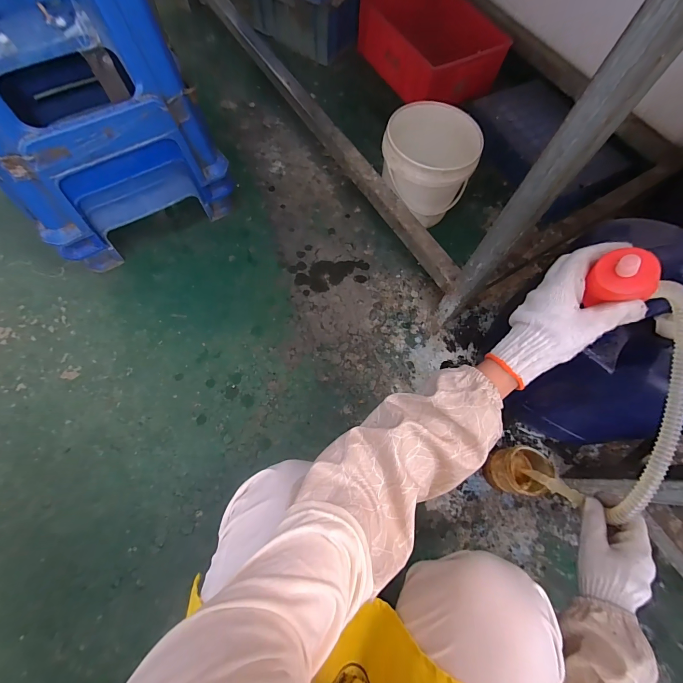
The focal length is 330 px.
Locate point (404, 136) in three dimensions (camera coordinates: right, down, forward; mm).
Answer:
(139, -450, 731)

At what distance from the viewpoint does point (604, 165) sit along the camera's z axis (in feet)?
3.079

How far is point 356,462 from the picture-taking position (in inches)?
12.78

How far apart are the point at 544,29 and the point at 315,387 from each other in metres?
1.350

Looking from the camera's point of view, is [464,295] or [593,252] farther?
[464,295]

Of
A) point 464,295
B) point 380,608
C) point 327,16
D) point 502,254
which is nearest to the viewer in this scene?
point 380,608

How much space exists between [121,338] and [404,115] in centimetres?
81.2

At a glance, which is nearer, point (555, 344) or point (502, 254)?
point (555, 344)

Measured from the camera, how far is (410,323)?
80.3 centimetres

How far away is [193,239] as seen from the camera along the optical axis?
865mm

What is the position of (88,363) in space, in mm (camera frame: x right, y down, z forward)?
(-552, 48, 726)

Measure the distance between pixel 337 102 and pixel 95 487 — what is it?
1.240m

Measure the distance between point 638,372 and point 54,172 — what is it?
96.0 cm

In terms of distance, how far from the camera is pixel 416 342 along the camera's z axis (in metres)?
0.786

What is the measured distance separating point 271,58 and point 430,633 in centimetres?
125.6

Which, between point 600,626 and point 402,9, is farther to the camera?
point 402,9

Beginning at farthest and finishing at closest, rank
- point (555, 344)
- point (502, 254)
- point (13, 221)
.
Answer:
point (13, 221) > point (502, 254) > point (555, 344)

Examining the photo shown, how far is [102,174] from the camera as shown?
0.638m

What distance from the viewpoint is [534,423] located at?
0.714 m

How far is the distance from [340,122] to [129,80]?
64.9 cm

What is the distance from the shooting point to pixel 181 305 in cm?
79.0

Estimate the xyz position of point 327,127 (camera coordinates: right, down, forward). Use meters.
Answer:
(-0.035, -0.528, 0.820)

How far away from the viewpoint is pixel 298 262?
2.781ft
